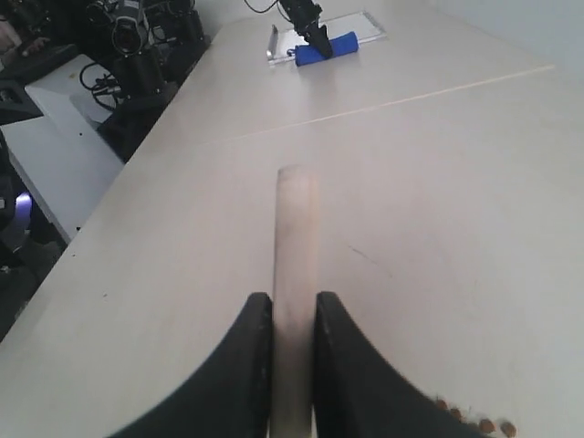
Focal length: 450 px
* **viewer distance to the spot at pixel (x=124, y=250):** 52.8 cm
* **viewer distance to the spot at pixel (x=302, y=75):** 100.2 cm
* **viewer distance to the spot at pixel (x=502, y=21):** 87.0 cm
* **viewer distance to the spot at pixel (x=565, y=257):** 36.6 cm
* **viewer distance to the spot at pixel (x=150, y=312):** 42.2 cm
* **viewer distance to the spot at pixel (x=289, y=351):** 9.9 cm
